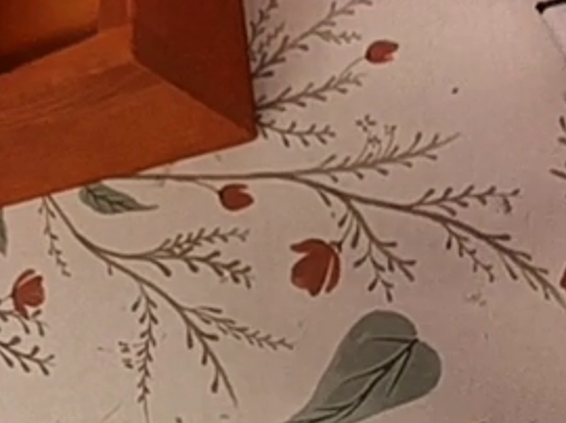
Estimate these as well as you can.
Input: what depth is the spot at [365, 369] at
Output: 5.4 in
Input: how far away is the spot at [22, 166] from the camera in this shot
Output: 6.0 in
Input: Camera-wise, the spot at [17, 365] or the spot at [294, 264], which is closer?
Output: the spot at [294, 264]
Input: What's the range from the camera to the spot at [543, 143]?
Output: 5.2 in
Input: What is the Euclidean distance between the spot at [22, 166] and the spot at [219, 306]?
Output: 2.1 in
